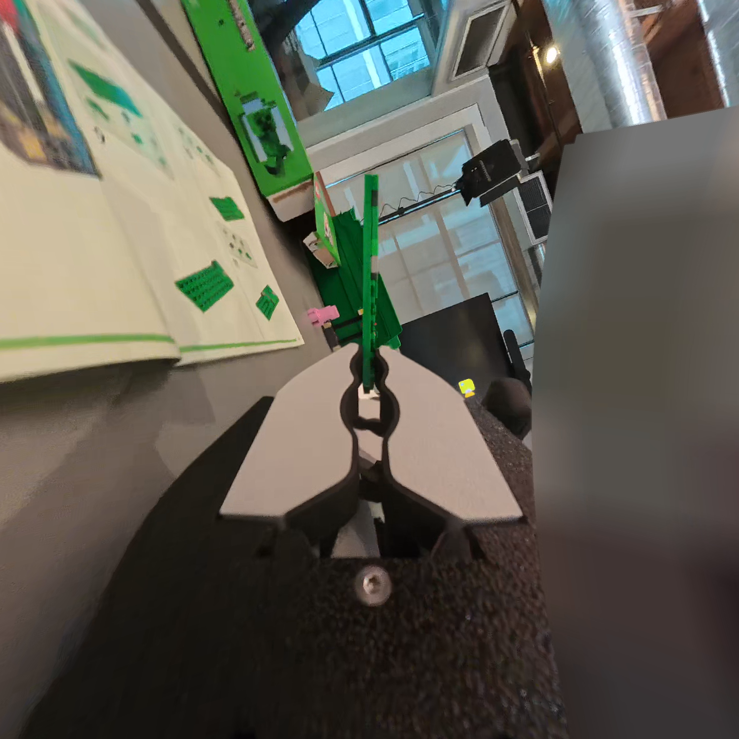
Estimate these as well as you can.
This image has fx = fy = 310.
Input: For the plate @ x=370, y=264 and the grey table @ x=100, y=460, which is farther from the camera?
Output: The plate.
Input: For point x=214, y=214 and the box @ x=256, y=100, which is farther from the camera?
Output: The box @ x=256, y=100.
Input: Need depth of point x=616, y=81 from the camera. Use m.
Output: Around 1.980 meters.
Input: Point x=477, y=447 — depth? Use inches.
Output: Around 3.1 inches.
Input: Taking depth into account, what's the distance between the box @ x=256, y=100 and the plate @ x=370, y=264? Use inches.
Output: Around 16.5 inches.
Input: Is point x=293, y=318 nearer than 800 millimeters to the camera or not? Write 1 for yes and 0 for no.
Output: 1
